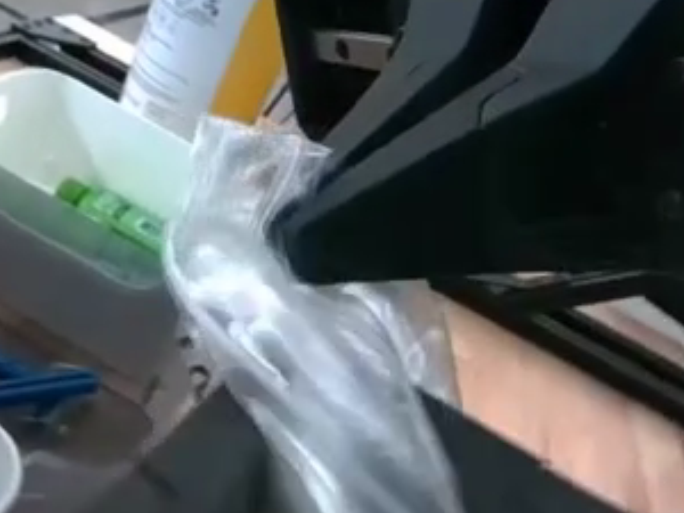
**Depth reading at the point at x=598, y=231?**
~144 mm

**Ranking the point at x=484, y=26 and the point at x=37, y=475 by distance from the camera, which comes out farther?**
the point at x=37, y=475

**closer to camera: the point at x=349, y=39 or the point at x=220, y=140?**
the point at x=220, y=140

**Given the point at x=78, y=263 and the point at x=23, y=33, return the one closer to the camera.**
the point at x=78, y=263

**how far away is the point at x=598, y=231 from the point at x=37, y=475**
~267 mm

